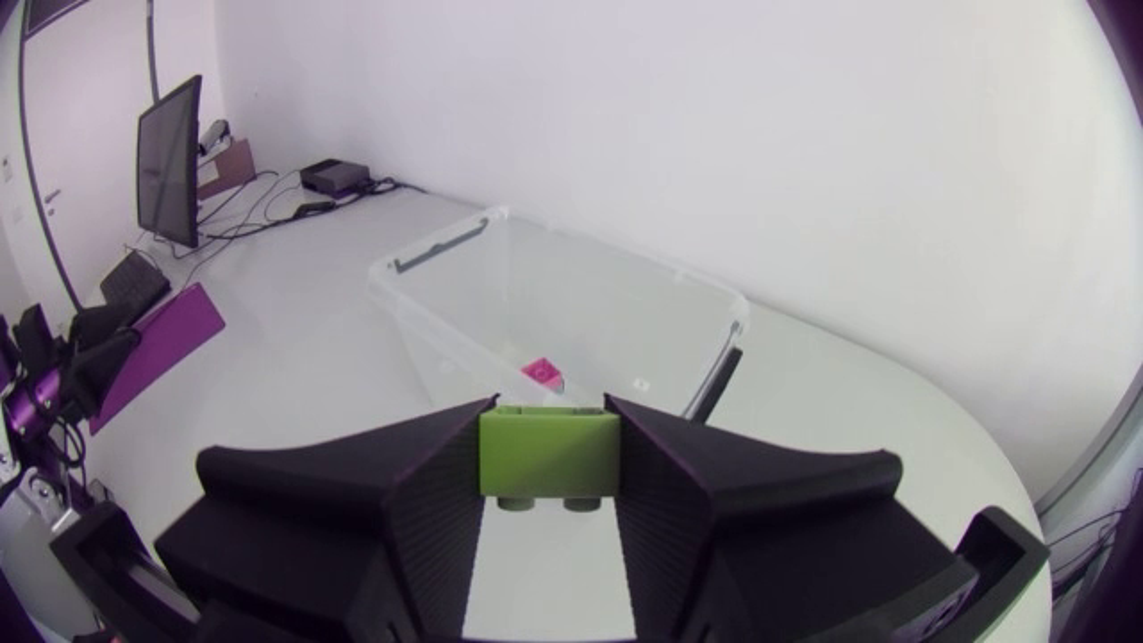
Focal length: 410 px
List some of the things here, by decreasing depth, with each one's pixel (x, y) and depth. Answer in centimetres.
brown cardboard box: [233, 167], 156.2 cm
black power adapter box: [329, 177], 90.6 cm
clear plastic bin: [522, 309], 48.0 cm
pink toy block: [542, 370], 42.0 cm

